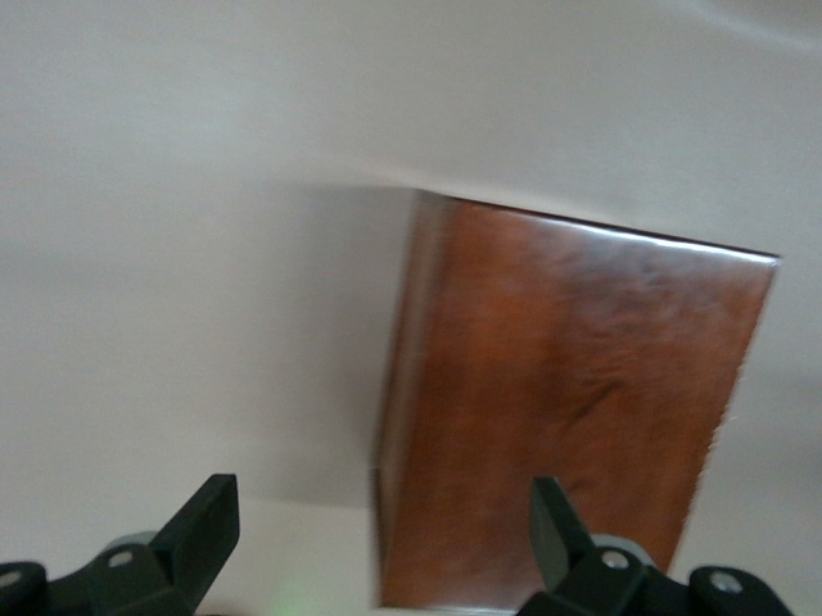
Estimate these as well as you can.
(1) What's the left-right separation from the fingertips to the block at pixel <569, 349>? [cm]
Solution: To line the gripper up with the block at pixel <569, 349>, it needs to move 12.6 cm to the right.
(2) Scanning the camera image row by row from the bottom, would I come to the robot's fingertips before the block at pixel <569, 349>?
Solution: Yes.
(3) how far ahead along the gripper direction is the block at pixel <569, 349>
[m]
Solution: In the pointing direction, the distance still to close between the jaws and the block at pixel <569, 349> is 0.211 m.
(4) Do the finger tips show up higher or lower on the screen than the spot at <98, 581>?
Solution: In the photo, the finger tips appear higher than the spot at <98, 581>.
